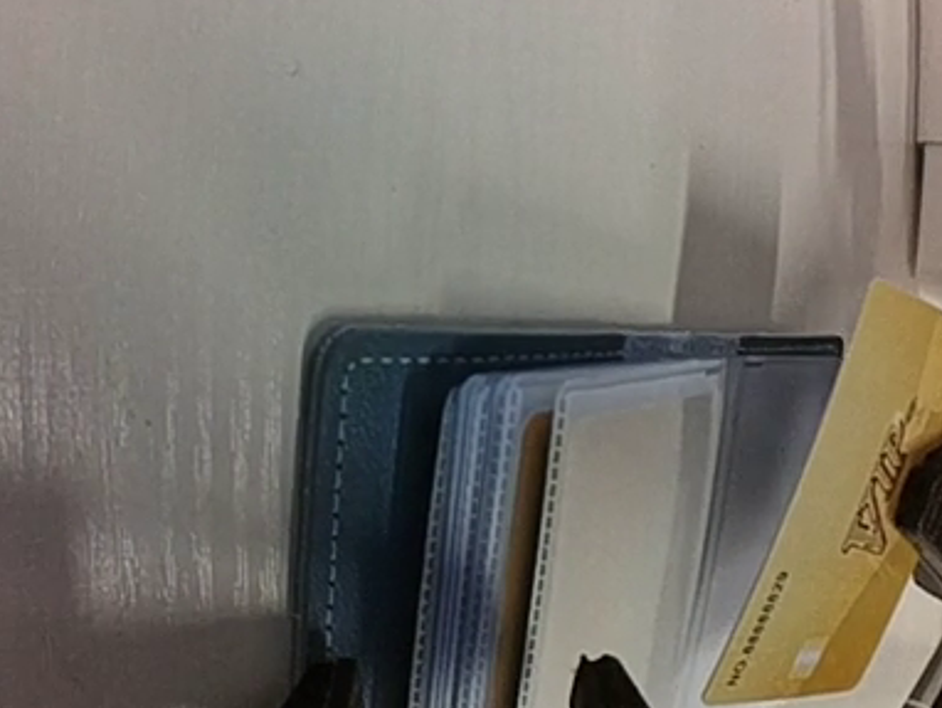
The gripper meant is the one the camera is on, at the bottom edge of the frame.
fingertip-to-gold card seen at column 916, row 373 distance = 10.7 cm
